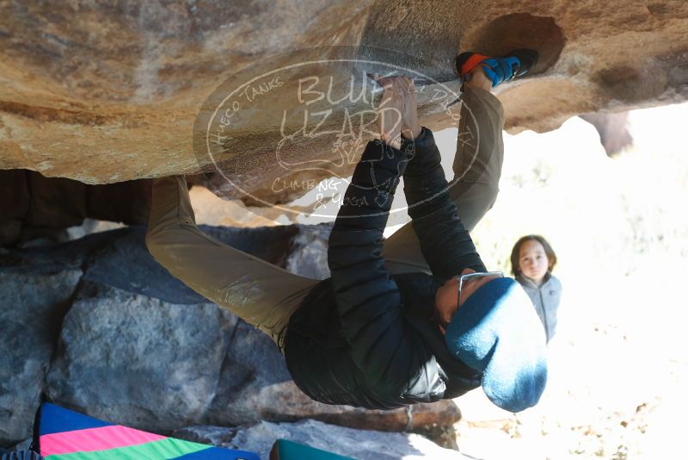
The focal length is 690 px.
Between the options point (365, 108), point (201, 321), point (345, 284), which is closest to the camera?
point (345, 284)

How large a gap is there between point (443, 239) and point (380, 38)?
64 cm

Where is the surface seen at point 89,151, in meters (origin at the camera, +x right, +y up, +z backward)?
(-0.71, 0.22, -1.95)

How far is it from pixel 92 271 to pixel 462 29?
1.96m

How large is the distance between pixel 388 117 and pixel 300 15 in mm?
365

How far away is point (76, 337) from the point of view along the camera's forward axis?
9.86 ft

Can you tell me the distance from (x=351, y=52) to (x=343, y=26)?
0.19 meters

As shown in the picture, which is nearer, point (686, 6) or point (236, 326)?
point (686, 6)

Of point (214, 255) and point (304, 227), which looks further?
point (304, 227)

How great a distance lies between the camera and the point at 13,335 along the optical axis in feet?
9.75

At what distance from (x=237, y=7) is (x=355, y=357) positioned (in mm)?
864

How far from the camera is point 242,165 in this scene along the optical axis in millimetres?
2461

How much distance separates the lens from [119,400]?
300cm

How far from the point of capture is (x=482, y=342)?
1.57 metres

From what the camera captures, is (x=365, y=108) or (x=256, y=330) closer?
(x=365, y=108)

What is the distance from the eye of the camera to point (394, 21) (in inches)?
83.4

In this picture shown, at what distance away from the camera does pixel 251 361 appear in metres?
3.31

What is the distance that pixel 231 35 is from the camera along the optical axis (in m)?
1.50

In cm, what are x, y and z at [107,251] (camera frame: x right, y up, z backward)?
(-114, -10, -333)

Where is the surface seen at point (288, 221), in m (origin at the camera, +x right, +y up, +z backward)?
(-0.32, 0.05, -4.04)

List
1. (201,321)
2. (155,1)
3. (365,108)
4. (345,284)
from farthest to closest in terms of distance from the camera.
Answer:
(201,321) > (365,108) > (345,284) > (155,1)

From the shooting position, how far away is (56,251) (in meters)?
3.38

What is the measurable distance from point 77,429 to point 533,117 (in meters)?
2.61
